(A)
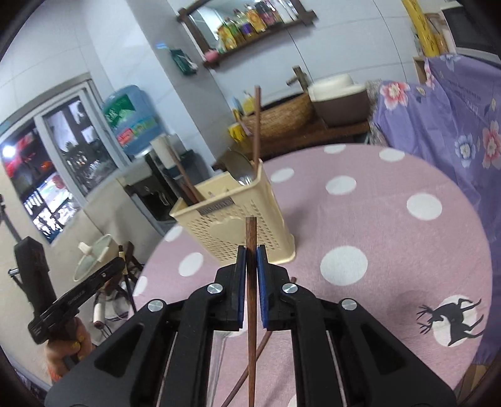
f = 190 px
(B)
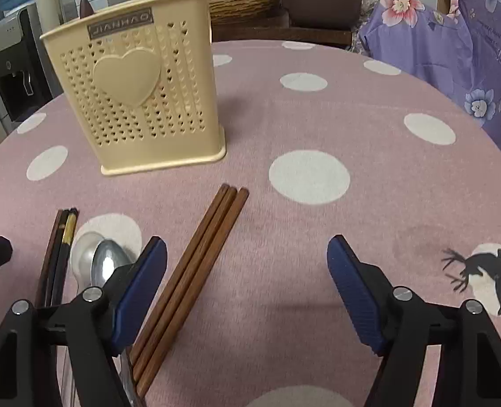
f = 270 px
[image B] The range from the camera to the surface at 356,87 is 34.7 centimeters.
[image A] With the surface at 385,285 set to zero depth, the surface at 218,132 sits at 90.8 centimeters.
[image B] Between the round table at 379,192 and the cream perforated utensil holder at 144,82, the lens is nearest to the cream perforated utensil holder.
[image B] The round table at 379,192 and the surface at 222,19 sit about 73.1 centimeters from each other.
